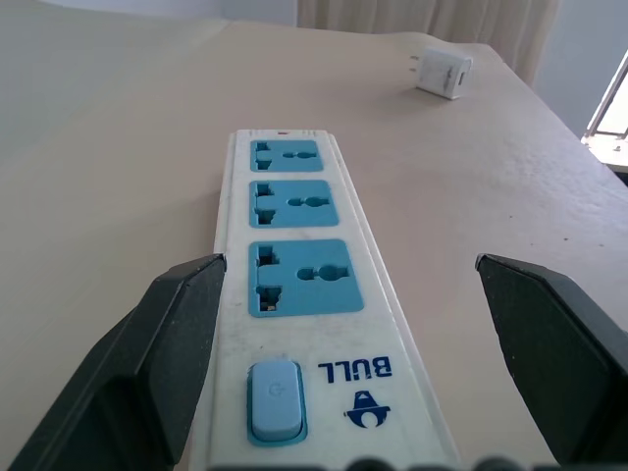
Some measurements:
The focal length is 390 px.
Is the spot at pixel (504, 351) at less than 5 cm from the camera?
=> No
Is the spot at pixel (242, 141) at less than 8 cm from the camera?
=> No
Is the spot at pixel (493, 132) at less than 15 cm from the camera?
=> No
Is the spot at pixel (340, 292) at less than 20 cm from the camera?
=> Yes
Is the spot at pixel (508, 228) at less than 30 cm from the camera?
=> Yes
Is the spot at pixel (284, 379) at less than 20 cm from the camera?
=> Yes
